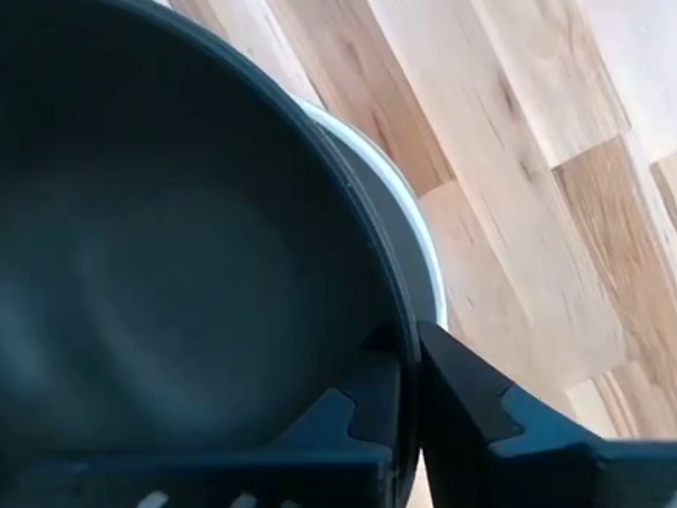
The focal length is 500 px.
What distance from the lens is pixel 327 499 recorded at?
0.036 meters

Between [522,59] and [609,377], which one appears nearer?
[522,59]

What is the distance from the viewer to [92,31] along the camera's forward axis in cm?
10.3

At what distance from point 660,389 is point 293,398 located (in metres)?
0.244

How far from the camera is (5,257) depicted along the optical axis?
0.471ft

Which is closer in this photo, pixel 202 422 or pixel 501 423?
pixel 501 423

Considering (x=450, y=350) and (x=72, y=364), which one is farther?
(x=72, y=364)

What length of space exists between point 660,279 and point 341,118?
0.635 feet

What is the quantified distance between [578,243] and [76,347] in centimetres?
23.9

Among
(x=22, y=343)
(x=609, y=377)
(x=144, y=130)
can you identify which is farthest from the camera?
(x=609, y=377)

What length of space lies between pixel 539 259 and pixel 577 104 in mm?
82

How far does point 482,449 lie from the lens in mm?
59

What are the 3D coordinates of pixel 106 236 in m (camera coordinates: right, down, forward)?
(-0.064, -0.005, 0.143)

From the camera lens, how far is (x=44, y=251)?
144 millimetres

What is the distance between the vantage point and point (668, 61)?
240mm

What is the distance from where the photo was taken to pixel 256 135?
0.117m

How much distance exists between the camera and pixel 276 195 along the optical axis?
126 mm

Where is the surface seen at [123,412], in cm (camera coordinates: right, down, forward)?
(-6.4, 4.7, 15.2)

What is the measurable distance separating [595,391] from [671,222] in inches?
4.09

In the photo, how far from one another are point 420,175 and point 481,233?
0.149 ft

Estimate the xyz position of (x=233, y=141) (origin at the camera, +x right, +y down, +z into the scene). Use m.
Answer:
(-0.025, -0.027, 0.121)

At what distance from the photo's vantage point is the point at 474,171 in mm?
265

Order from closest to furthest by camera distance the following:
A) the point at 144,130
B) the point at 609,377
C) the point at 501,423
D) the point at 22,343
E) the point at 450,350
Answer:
the point at 501,423
the point at 450,350
the point at 144,130
the point at 22,343
the point at 609,377
